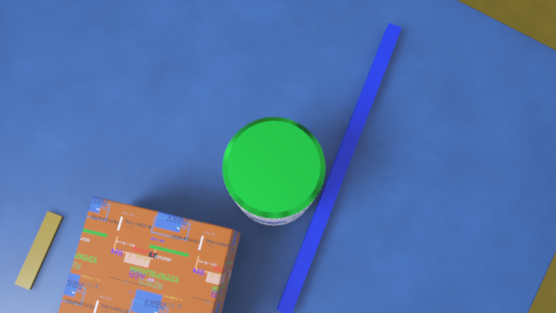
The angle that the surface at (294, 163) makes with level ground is 0 deg.
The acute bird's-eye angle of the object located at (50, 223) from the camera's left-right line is 69 deg.
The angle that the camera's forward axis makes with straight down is 10 deg.
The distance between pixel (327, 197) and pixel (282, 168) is 4.1 in.
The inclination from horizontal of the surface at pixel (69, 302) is 0 deg.
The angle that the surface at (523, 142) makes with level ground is 0 deg.
